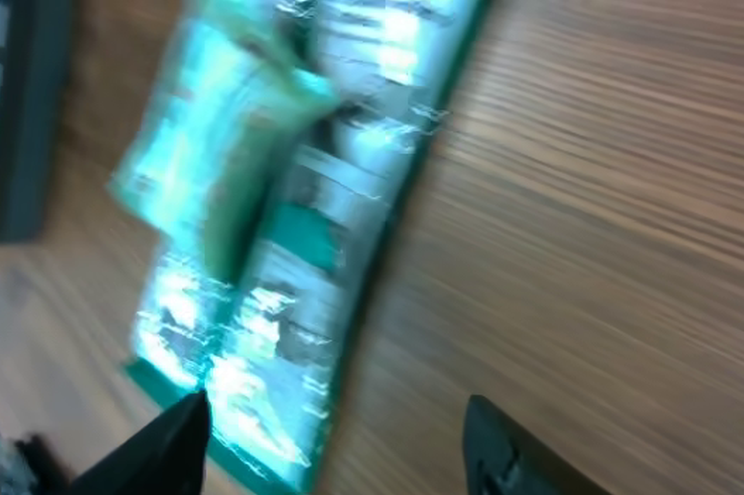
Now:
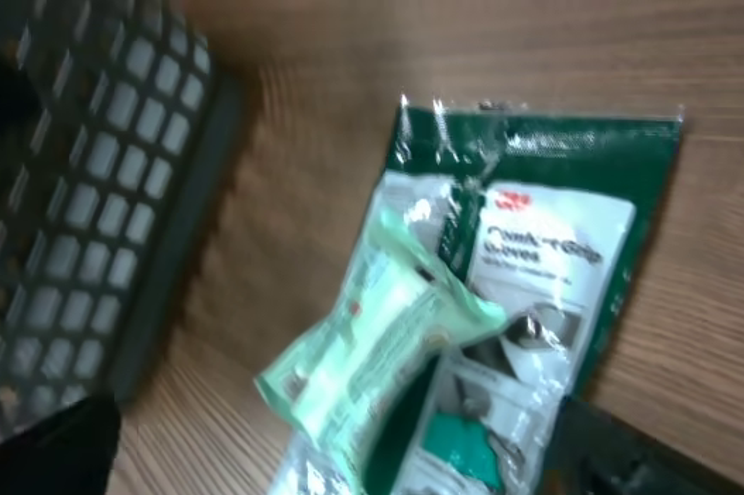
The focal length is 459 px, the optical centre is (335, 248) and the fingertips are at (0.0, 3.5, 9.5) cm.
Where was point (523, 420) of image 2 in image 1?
[359, 206]
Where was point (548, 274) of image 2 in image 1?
[390, 43]
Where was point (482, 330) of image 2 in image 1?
[307, 108]
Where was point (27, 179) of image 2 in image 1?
out of view
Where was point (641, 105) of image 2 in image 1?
out of view
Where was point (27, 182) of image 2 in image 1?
out of view
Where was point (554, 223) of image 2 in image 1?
out of view
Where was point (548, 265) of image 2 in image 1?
[393, 33]
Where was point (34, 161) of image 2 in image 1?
out of view
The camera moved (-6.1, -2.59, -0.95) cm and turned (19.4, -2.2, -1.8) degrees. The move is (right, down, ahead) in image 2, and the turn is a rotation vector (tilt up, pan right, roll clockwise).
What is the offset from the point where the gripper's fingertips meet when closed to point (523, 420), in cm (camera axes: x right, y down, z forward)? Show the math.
Match in image 1: (359, 206)
Lens distortion: small
Corrected for the turn = (359, 206) rotated by (-19.4, 2.2, 1.8) degrees = (377, 365)
Disparity in x = 377 - 523 = -146 px
Pixels from centre = 377 - 335 = 42 px
Depth = (focal length · move right - pixels from centre · move ahead) / disparity = (459 · (-6.1) - 42 · (-0.95)) / (-146) = (-2799.9 - (-39.9)) / (-146) = -2760 / (-146) = 18.9 cm
Right of the camera = (x - centre x) · depth / focal length = (523 - 335) · 18.9 / 459 = 7.7 cm
Down from the camera = (y - centre y) · depth / focal length = (420 - 248) · 18.9 / 459 = 7.1 cm
Offset = (right, down, depth) - fingertips = (7.7, 7.1, 18.9) - (0.0, 3.5, 9.5) = (7.7, 3.6, 9.4) cm
Between the fingers? no
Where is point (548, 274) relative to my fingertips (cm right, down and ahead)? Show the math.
Match in image 1: (390, 43)
Lens distortion: small
Corrected for the turn = (390, 43) rotated by (-19.4, 2.2, 1.8) degrees = (406, 212)
Disparity in x = 406 - 548 = -142 px
Pixels from centre = 406 - 335 = 71 px
Depth = (focal length · move right - pixels from centre · move ahead) / disparity = (459 · (-6.1) - 71 · (-0.95)) / (-142) = (-2799.9 - (-67.45)) / (-142) = -2732.45 / (-142) = 19.2 cm
Right of the camera = (x - centre x) · depth / focal length = (548 - 335) · 19.2 / 459 = 8.9 cm
Down from the camera = (y - centre y) · depth / focal length = (274 - 248) · 19.2 / 459 = 1.1 cm
Offset = (right, down, depth) - fingertips = (8.9, 1.1, 19.2) - (0.0, 3.5, 9.5) = (8.9, -2.4, 9.7) cm
Between the fingers? no
